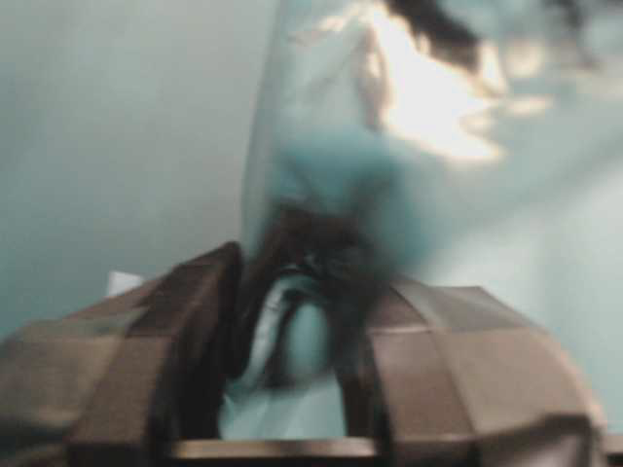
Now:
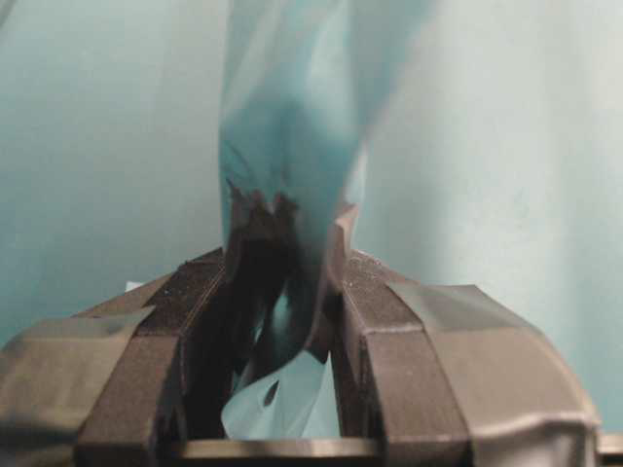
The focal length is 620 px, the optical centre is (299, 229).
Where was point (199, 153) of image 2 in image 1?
[205, 166]
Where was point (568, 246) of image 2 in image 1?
[549, 282]
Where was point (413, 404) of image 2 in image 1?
moved
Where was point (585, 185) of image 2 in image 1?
[567, 227]
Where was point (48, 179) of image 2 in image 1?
[57, 178]
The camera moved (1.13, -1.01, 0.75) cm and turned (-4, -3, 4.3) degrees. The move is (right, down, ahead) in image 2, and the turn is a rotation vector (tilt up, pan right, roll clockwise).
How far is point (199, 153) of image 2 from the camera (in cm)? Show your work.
Match in image 1: (205, 166)
Lens distortion: small
With the camera's turn undone = (205, 166) rotated by (4, 3, -4.3) degrees = (231, 129)
Parallax in x = 231 - 199 = 32 px
Pixels from centre = 231 - 299 = -68 px
Depth = (focal length * move right - pixels from centre * move ahead) / parallax = (620 * 1.13 - (-68) * 0.75) / 32 = (700.6 - (-51)) / 32 = 751.6 / 32 = 23.5 cm
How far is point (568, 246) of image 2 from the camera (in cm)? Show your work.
Match in image 1: (549, 282)
Lens distortion: small
With the camera's turn undone = (549, 282) rotated by (4, 3, -4.3) degrees = (589, 219)
Parallax in y = 219 - 246 = -27 px
Pixels from centre = 219 - 229 = -10 px
Depth = (focal length * move down - pixels from centre * move ahead) / parallax = (620 * (-1.01) - (-10) * 0.75) / (-27) = (-626.2 - (-7.5)) / (-27) = -618.7 / (-27) = 22.9 cm
